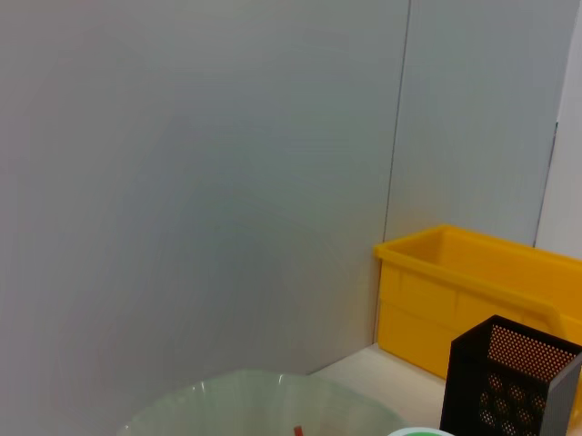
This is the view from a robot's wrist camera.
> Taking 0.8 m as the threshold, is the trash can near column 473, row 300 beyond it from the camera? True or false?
false
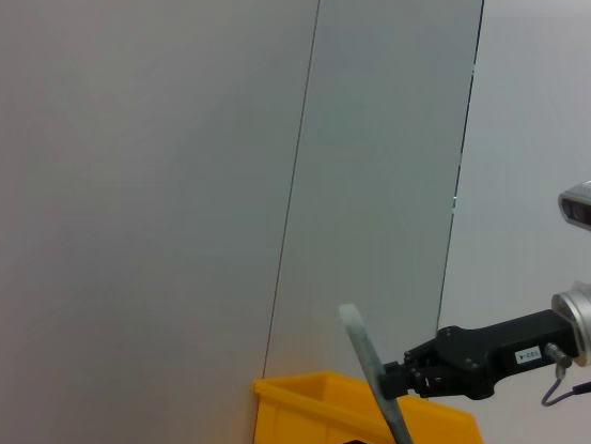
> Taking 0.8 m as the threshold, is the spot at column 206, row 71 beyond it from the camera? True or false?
false
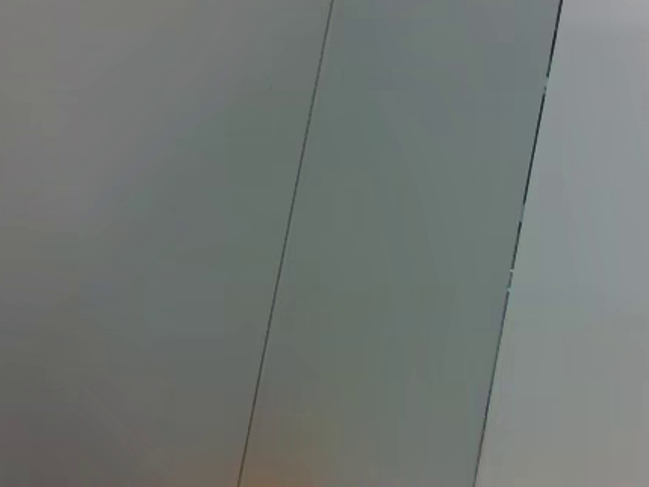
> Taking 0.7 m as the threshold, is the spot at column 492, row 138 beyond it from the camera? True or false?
true
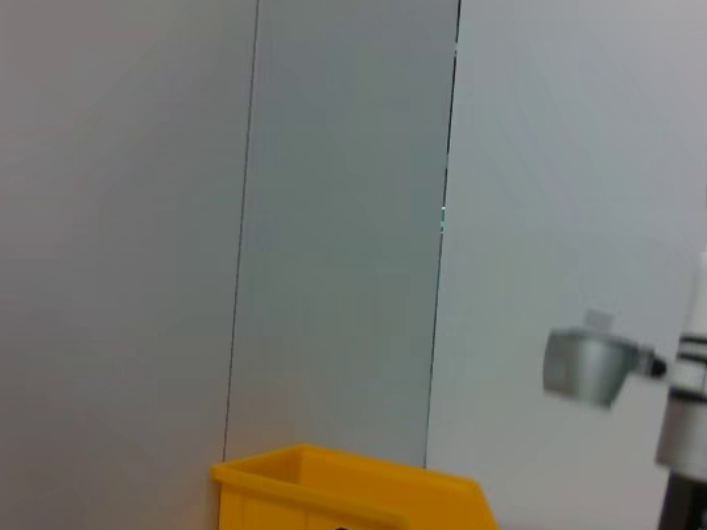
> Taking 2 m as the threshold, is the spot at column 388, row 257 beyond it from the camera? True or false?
false
